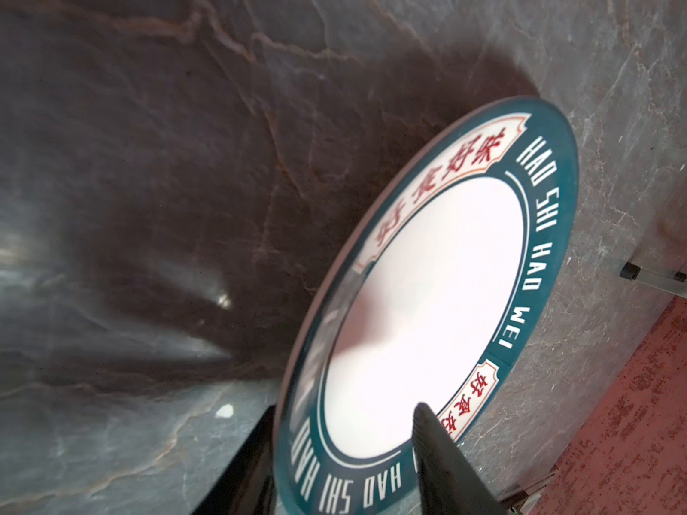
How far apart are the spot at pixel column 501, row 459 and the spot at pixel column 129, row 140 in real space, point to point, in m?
0.453
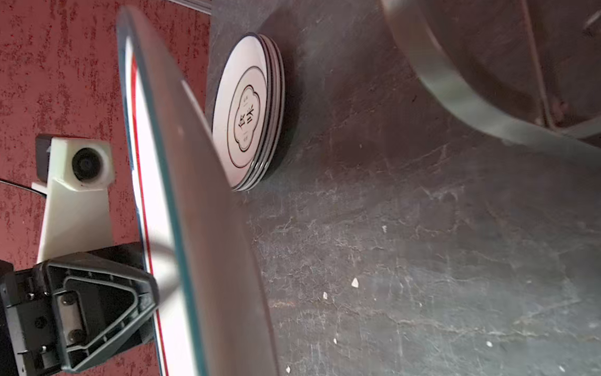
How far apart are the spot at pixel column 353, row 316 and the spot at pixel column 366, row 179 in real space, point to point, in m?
0.121
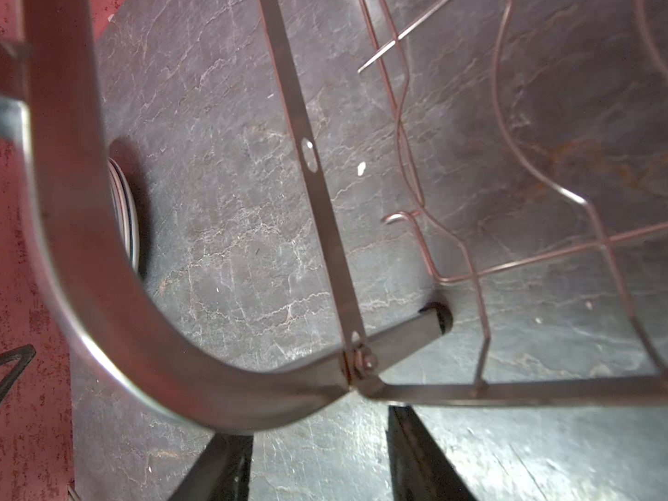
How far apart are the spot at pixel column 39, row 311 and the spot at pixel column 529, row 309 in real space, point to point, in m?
0.792
